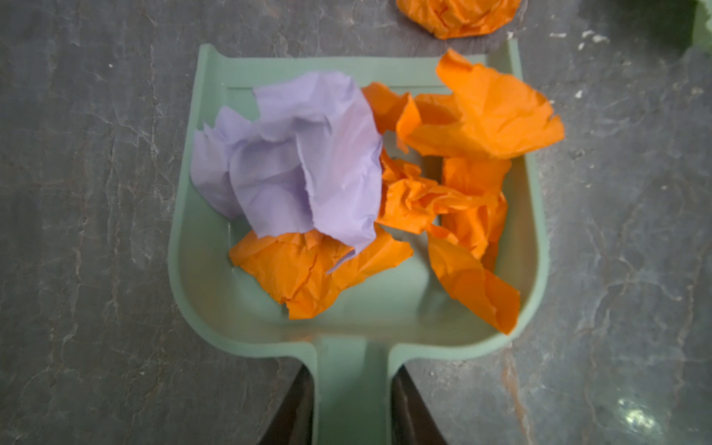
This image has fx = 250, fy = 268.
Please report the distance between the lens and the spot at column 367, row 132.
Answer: 8.1 centimetres.
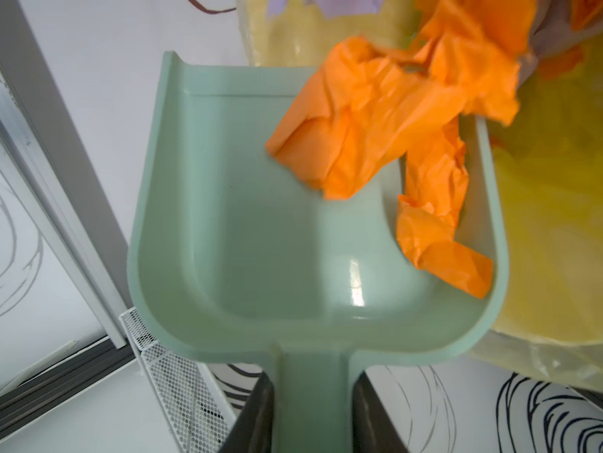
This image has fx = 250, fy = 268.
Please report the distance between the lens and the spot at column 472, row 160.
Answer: 10.3 centimetres.
